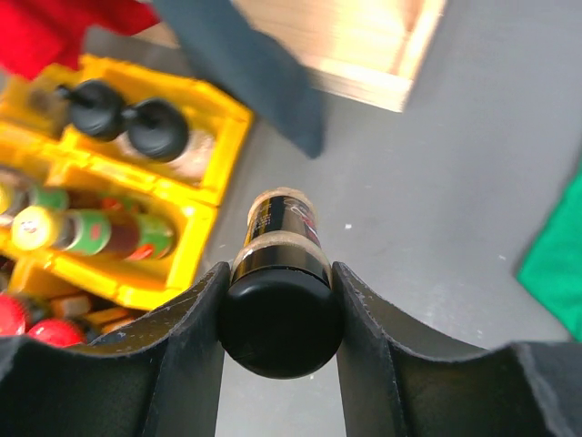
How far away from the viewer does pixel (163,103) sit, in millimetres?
348 millimetres.
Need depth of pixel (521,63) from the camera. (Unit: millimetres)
Maybe 398 millimetres.
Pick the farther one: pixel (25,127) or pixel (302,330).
Pixel (25,127) is the farther one.
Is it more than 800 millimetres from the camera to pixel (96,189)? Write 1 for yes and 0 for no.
0
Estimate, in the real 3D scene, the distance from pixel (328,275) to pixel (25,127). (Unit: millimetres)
Somewhere around 553 millimetres.
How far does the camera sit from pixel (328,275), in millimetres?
It's about 130 millimetres away.
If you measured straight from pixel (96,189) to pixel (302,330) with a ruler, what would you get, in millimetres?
The distance is about 428 millimetres.
